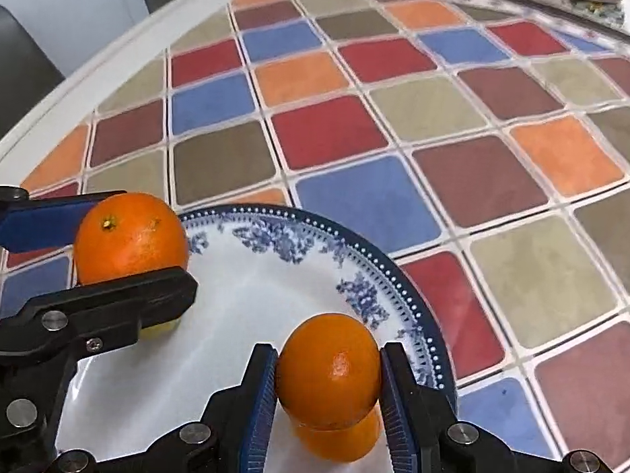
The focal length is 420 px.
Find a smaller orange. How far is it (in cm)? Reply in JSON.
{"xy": [329, 387], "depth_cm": 10.6}
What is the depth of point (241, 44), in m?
0.367
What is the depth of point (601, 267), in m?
0.197
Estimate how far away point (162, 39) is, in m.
0.402
